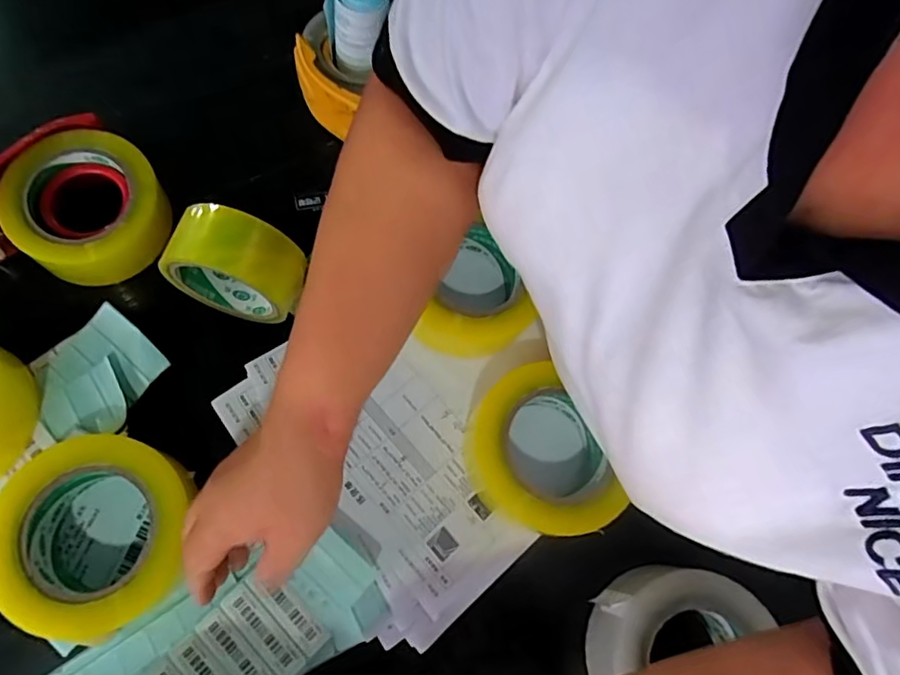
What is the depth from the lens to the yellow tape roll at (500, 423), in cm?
44.1
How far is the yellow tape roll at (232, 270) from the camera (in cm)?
44.4
